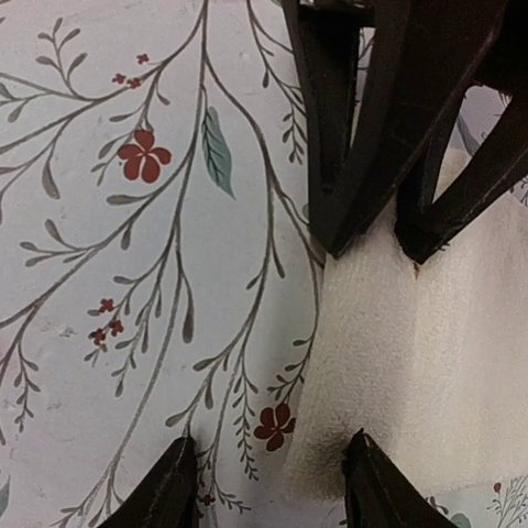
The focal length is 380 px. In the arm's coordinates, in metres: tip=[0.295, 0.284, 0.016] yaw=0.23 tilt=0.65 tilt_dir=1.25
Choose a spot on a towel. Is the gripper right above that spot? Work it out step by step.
Towel: at (464, 360)
Spot straight below the gripper: (258, 441)
Gap right in the image ≈ 0.077 m
Gap up in the image ≈ 0.017 m
Image right, in the arm's axes = (cos(yaw), sin(yaw)) = (cos(0.23), sin(0.23)) = (0.974, 0.228)
Image up, in the arm's axes = (-sin(yaw), cos(yaw)) = (-0.228, 0.974)
Move = gap right × image right + gap up × image up = 0.077 × (0.974, 0.228) + 0.017 × (-0.228, 0.974) = (0.071, 0.034) m
New position = tip + move = (0.295, 0.284) + (0.071, 0.034) = (0.366, 0.318) m
Distance to move = √(0.071² + 0.034²) = 0.079 m
Lined up (within 0.02 m)? 0.079 ≥ 0.02, so no
